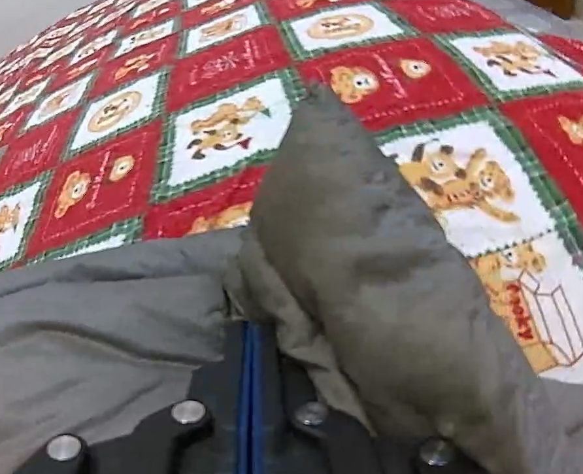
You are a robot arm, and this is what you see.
Question: Which is at less depth: the point at column 552, row 334 or the point at column 32, row 165? Answer in a sentence.
Answer: The point at column 552, row 334 is closer to the camera.

Question: i need the depth for the point at column 23, row 238
Give it in millimetres. Tell me briefly.
Answer: Roughly 205 mm.

Question: What's the distance from my viewpoint to the point at column 572, row 263 in millimetres? Tell me briefly.
Answer: Maybe 116 mm.

